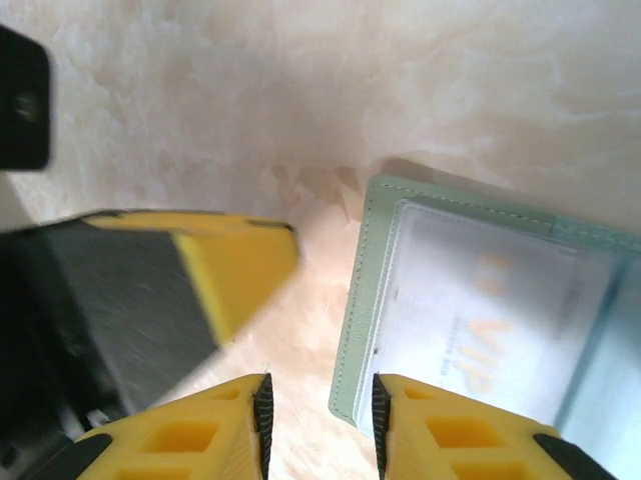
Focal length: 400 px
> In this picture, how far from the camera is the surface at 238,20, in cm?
Along the camera's viewing axis, the surface at 238,20 is 17.3 centimetres out.
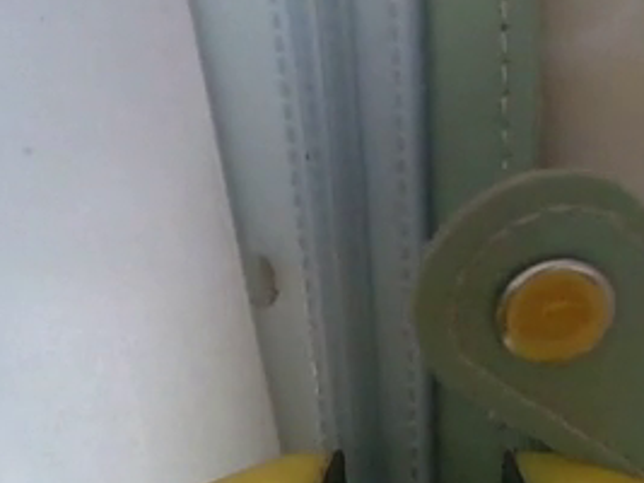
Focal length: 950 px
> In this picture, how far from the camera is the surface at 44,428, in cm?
Along the camera's viewing axis, the surface at 44,428 is 10.4 centimetres out.
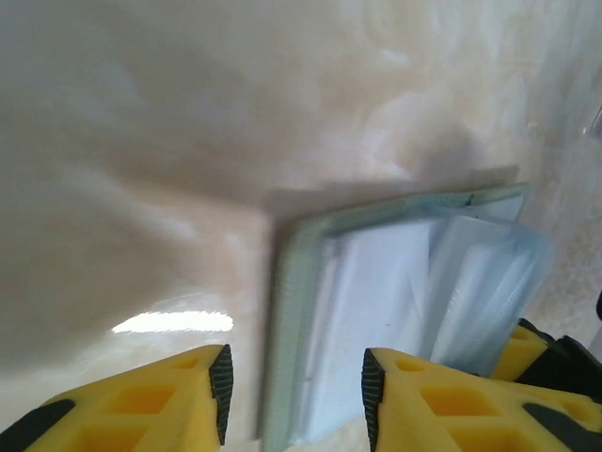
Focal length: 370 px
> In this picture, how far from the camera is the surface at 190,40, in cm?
Along the camera's viewing axis, the surface at 190,40 is 8.0 centimetres out.
